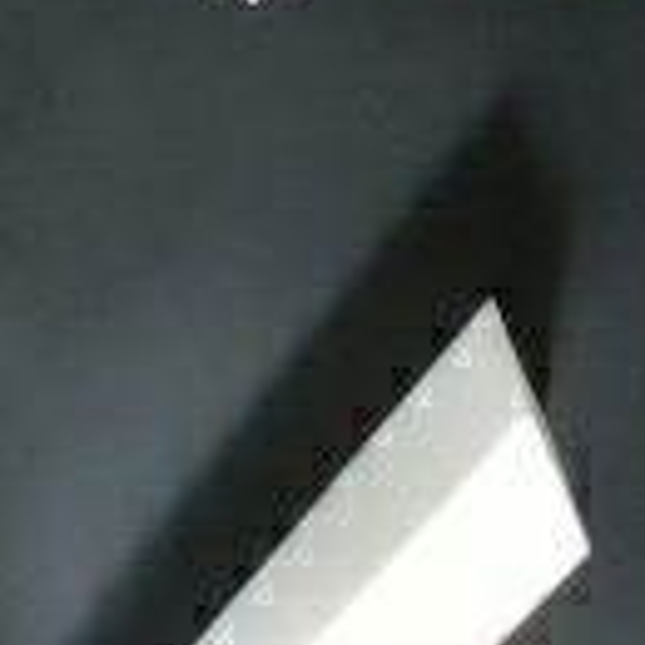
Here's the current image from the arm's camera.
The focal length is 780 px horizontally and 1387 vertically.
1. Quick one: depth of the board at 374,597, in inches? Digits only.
5.9
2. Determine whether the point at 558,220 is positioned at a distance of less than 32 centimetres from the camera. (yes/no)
yes
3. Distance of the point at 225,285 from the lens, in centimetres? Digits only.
16.7
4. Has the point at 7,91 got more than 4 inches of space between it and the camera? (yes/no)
yes
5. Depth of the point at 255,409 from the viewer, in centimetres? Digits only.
17.3
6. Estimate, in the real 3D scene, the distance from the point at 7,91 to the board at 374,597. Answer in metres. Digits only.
0.093
